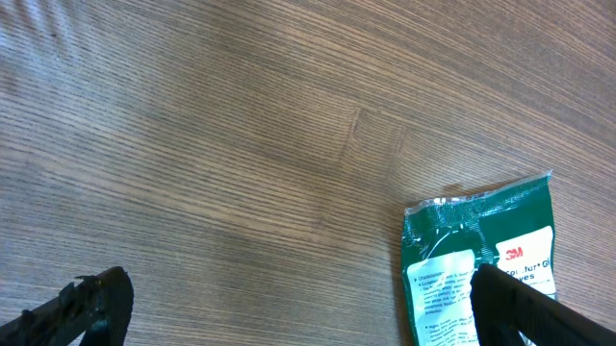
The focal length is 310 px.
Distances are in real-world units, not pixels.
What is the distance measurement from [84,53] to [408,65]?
0.192m

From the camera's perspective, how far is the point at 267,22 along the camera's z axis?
0.185 metres

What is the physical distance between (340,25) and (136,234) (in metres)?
0.176

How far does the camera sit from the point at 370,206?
212mm

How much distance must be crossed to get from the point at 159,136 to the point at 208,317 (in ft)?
0.370

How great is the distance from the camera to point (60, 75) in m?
0.161

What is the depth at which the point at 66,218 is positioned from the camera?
6.60 inches

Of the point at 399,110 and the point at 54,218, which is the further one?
the point at 399,110

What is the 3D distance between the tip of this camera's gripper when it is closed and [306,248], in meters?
0.109

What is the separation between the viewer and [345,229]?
0.686ft

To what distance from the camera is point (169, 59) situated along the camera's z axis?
174 millimetres

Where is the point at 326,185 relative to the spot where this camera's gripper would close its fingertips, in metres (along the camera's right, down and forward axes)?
(0.013, -0.026, 0.108)

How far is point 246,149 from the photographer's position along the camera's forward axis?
18.9 centimetres

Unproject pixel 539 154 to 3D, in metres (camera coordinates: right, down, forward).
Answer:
(0.184, -0.016, 0.246)

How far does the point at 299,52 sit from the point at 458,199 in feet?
0.491

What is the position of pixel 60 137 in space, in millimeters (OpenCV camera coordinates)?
(-132, -19, 164)

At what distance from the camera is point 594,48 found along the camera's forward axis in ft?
0.825

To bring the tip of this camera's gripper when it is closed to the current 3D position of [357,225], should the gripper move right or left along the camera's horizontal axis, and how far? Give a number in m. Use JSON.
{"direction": "right", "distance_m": 0.034}

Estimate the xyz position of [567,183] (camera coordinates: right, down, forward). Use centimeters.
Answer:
(21.4, 0.8, 25.6)

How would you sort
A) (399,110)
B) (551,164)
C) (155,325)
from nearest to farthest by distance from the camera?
(155,325) → (399,110) → (551,164)

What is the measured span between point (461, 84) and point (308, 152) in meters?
0.123

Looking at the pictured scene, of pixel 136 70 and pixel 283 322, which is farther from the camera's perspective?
pixel 283 322

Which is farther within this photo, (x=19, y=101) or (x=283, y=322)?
(x=283, y=322)

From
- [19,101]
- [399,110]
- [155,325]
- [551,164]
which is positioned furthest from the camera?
[551,164]

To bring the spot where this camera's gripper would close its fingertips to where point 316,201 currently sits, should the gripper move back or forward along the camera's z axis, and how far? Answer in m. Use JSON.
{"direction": "forward", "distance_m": 0.107}

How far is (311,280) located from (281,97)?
0.119 meters

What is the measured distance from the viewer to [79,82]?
164 millimetres
